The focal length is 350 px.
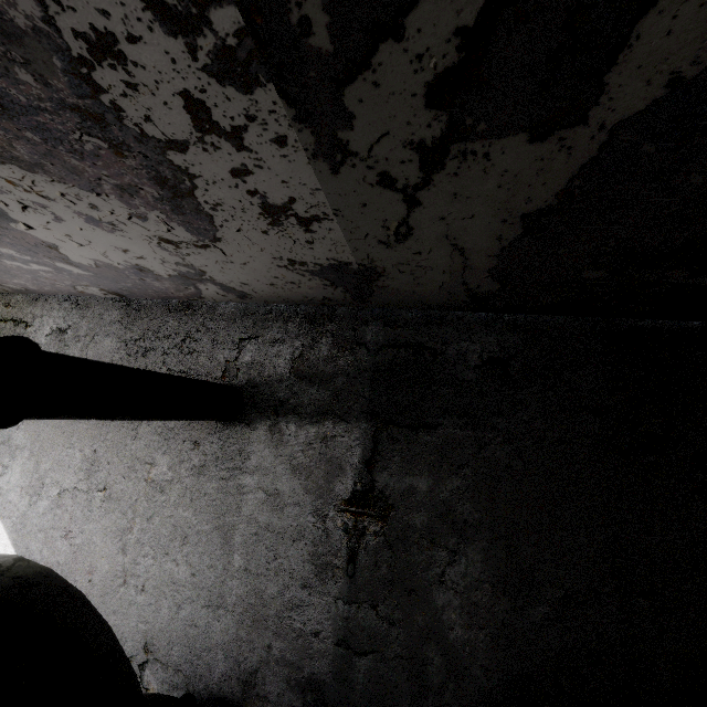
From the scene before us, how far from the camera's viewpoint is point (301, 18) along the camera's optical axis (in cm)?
157

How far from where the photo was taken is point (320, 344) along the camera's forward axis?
570 cm

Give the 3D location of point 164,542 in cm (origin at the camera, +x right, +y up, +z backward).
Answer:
(-301, -301, -562)

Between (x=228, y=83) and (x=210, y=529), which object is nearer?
(x=228, y=83)

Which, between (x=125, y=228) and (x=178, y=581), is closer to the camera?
(x=125, y=228)

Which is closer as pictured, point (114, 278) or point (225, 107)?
point (225, 107)

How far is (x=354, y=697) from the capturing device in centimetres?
466

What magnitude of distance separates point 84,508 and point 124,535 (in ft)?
3.07

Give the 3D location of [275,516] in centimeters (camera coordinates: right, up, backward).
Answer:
(-117, -245, -532)

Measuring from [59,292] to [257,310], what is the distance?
4.17 m

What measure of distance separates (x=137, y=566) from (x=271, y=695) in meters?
2.77

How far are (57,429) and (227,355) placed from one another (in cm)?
355

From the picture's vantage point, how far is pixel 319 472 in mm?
5312

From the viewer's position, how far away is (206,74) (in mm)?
1894

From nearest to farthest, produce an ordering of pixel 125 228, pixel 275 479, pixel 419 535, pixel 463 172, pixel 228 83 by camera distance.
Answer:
pixel 228 83 < pixel 463 172 < pixel 125 228 < pixel 419 535 < pixel 275 479

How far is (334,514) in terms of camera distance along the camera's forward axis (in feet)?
16.9

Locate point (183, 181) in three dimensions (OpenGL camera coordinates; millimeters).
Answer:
(-1373, 1391, -2863)

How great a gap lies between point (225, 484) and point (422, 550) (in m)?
3.12

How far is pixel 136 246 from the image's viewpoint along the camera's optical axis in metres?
4.27

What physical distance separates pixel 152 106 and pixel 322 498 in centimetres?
484

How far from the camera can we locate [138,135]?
2.40 metres

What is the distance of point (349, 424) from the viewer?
5.35m

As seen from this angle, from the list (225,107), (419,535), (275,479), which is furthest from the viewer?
(275,479)
